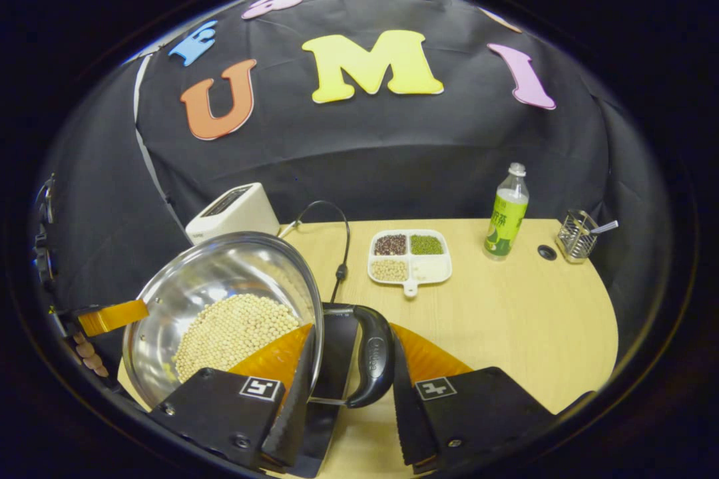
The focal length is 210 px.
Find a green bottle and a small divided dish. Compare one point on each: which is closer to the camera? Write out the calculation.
Green bottle: at (513, 195), depth ≈ 27.8 cm
Small divided dish: at (427, 267), depth ≈ 37.8 cm
Comparison: 27.8 < 37.8
Closer to the camera: green bottle
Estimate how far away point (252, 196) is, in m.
0.452
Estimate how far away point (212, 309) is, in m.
0.222
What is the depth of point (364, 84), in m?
0.424
